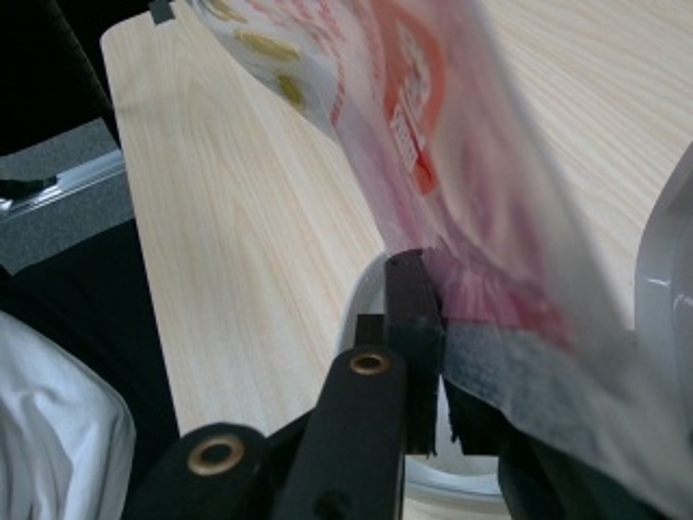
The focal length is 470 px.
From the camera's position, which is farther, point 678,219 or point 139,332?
point 139,332

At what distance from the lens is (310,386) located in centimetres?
24.5

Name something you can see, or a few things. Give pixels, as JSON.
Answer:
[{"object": "film", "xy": [440, 141]}]

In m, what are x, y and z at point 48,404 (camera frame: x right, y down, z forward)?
(-0.188, 0.092, 0.317)

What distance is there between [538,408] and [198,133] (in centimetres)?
35.8

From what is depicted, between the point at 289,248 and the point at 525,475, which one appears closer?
the point at 525,475

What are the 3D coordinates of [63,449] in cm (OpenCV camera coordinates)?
(-17.3, 11.7, 30.6)

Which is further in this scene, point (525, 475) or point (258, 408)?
point (258, 408)

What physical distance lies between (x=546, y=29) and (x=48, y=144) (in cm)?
149.2

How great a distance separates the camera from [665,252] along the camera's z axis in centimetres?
11.6

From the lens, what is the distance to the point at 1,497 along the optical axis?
0.883ft

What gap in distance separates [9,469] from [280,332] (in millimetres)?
174

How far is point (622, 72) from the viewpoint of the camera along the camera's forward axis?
0.312m

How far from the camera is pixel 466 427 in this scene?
0.079m

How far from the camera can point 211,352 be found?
26.9 centimetres

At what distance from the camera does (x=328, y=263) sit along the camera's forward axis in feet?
0.928

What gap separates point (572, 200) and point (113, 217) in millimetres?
1203

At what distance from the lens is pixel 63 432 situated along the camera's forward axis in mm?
311
